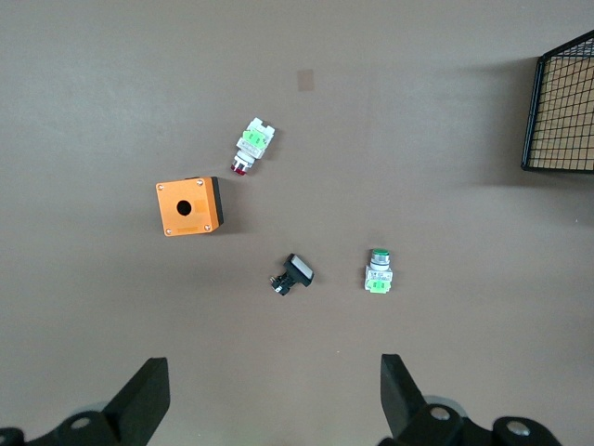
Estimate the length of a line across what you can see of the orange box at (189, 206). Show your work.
True span: about 7.5 cm
Opposite edges: (186, 180), (193, 233)
Span in the image = sqrt((193 - 186)^2 + (233 - 180)^2) = 53 px
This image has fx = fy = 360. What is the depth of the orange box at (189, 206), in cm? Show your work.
Depth = focal length * true span / span in the image = 360 * 7.5 / 53 = 50.9 cm
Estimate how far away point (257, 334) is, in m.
0.606
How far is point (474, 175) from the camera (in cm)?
53.4
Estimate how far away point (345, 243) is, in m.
0.566
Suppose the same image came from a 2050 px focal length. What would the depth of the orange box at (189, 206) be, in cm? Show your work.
Depth = focal length * true span / span in the image = 2050 * 7.5 / 53 = 290.1 cm
